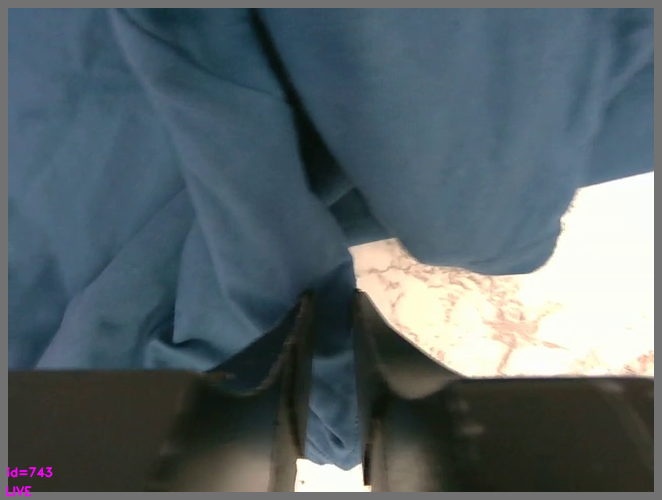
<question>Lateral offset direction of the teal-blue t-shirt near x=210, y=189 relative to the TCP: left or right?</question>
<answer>left</answer>
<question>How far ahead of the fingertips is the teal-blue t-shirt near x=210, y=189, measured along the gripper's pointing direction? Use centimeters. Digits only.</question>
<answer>2.3</answer>
